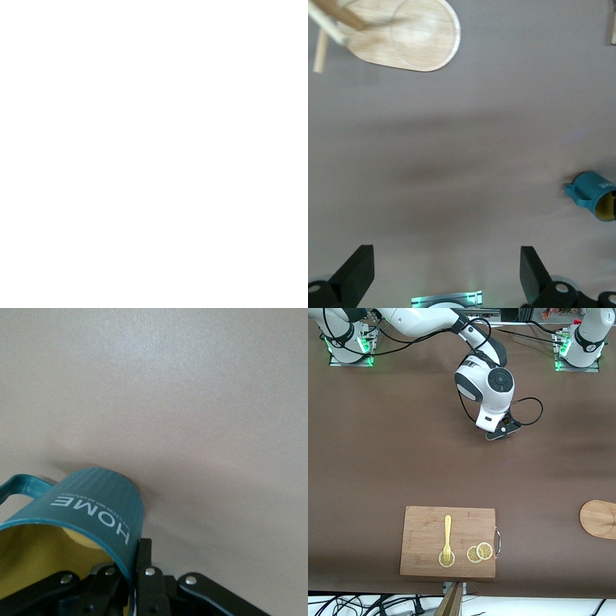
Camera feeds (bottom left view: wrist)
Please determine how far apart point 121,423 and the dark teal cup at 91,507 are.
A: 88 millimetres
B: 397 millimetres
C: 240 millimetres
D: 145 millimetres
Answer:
A
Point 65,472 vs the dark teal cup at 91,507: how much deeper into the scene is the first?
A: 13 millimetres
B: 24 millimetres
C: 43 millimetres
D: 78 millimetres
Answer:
D
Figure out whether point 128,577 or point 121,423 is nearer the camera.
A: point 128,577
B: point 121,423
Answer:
A
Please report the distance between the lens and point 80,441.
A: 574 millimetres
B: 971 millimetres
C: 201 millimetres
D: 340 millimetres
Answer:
C
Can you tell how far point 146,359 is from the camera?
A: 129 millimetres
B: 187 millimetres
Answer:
B
